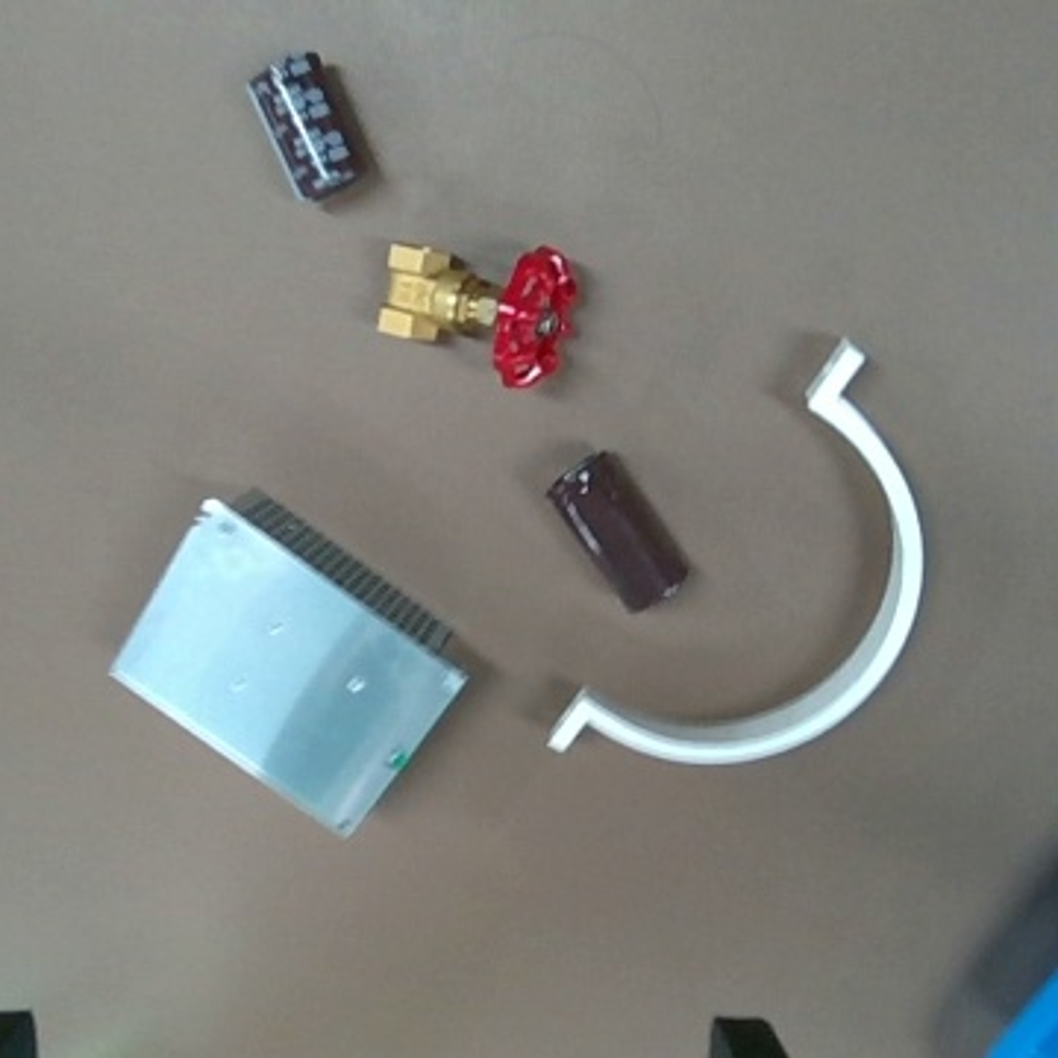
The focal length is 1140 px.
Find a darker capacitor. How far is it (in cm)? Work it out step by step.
Position in the image: (312, 130)
Endpoints: (278, 61), (339, 191)
Span in the image = √((339 - 278)² + (191 - 61)²) = 144 px
True span ≈ 5.0 cm
Distance = focal length · true span / span in the image = 1140 · 5.0 / 144 = 39.6 cm
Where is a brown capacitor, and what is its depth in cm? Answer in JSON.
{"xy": [618, 533], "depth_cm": 45.4}
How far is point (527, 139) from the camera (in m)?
0.430
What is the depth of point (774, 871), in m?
0.513
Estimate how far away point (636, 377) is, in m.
0.452
